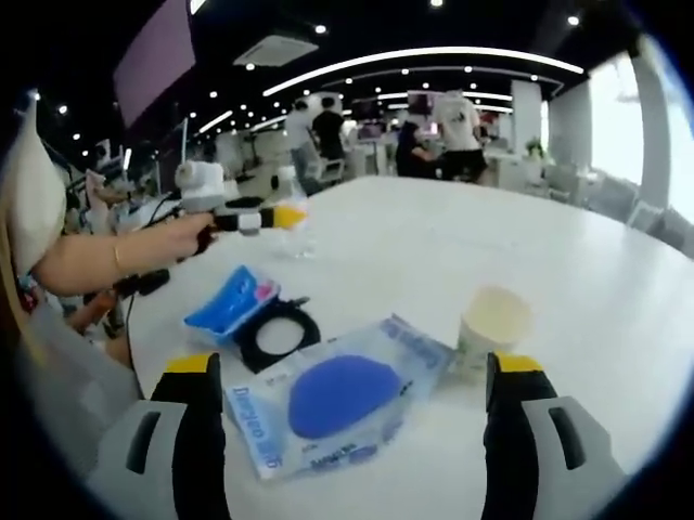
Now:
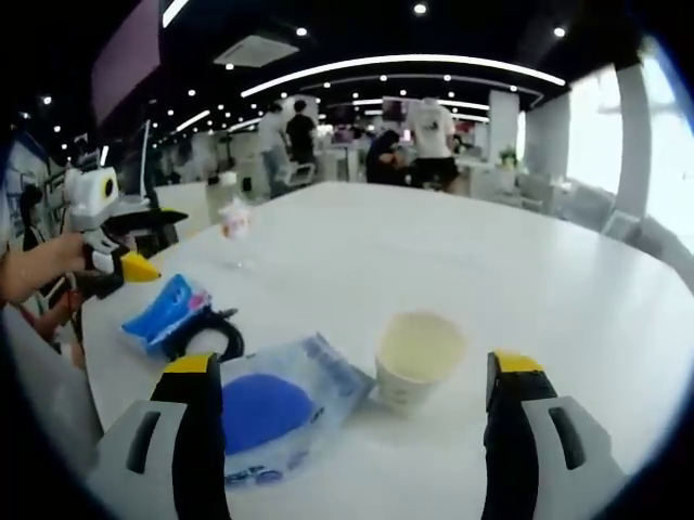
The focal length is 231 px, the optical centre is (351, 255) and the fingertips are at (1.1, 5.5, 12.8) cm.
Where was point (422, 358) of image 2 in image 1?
[500, 326]
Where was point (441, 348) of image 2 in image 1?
[513, 319]
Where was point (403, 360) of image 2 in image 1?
[488, 326]
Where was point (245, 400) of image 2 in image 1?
[333, 381]
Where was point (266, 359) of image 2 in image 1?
[347, 341]
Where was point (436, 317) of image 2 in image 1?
[507, 292]
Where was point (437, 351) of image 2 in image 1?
[511, 319]
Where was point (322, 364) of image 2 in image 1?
[404, 342]
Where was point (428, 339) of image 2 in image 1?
[503, 310]
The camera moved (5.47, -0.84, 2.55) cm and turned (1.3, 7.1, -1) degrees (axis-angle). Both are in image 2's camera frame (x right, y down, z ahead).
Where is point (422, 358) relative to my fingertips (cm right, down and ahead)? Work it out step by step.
Match in image 1: (500, 326)
Lens distortion: too large to triangulate
Estimated depth ~ 14.2 cm
Right of the camera ~ 4.9 cm
Down from the camera ~ 7.0 cm
Offset = (right, down, depth) - fingertips = (4.9, 7.0, 14.2) - (1.1, 5.5, 12.8) = (3.8, 1.5, 1.4) cm
If I closed now, would that point be between the fingertips? maybe
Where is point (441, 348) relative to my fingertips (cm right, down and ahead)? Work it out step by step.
Match in image 1: (513, 319)
Lens distortion: too large to triangulate
Estimated depth ~ 14.7 cm
Right of the camera ~ 6.5 cm
Down from the camera ~ 6.6 cm
Offset = (right, down, depth) - fingertips = (6.5, 6.6, 14.7) - (1.1, 5.5, 12.8) = (5.4, 1.1, 1.9) cm
If I closed now, would that point be between the fingertips? no
